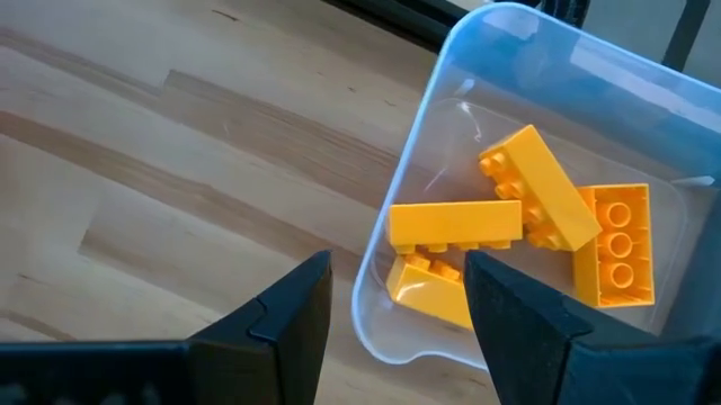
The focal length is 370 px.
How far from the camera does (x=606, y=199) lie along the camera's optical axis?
0.193m

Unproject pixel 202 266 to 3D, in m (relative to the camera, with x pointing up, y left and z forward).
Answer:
(-0.034, 0.091, 0.201)

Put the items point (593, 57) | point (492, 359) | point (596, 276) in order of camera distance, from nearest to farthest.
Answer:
point (492, 359) → point (593, 57) → point (596, 276)

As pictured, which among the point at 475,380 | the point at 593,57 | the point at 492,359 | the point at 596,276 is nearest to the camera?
the point at 492,359

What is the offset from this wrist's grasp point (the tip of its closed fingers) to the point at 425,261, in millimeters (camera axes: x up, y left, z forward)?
(-9, -18, 70)

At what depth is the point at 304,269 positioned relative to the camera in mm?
92

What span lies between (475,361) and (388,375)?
0.052 metres

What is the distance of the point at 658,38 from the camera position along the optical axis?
0.728ft

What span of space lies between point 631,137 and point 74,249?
32.0cm

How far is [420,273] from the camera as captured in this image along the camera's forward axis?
0.577 feet

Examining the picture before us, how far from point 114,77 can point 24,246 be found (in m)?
0.103

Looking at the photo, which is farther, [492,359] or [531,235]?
[531,235]

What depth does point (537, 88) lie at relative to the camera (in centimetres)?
19.9

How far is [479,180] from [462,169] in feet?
0.040

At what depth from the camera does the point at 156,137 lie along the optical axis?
199mm

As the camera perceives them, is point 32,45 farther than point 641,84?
Yes

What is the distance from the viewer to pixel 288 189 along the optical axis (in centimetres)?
20.5

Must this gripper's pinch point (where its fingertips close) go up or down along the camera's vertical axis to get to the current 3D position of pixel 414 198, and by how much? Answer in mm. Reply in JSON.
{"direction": "up", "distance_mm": 22}

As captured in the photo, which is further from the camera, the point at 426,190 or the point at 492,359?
the point at 426,190

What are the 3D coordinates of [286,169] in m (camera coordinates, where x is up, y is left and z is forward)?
(0.020, 0.045, 0.205)

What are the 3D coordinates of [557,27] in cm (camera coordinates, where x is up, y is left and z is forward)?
(6.5, -7.0, 13.3)

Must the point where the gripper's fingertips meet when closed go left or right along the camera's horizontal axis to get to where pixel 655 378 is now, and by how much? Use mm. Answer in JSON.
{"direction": "right", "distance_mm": 24}

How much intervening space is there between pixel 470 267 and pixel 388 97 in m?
0.137

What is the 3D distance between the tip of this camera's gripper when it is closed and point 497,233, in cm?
8.5

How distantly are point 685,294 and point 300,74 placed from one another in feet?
0.860

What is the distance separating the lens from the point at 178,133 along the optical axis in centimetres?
20.0

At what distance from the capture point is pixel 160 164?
19.9cm
